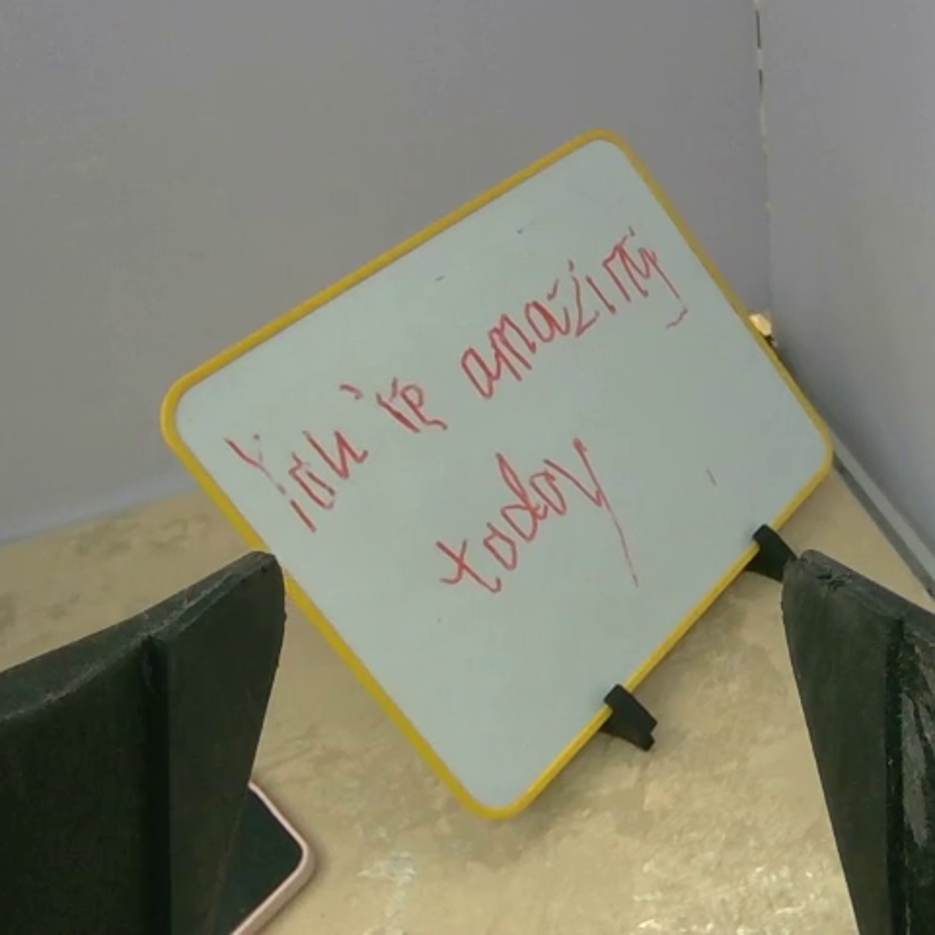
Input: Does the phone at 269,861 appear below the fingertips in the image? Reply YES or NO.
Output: YES
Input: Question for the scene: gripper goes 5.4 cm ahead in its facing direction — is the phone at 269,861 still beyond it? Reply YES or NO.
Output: NO
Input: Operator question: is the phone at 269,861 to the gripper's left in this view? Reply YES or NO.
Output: YES
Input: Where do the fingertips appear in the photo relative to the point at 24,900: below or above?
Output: above
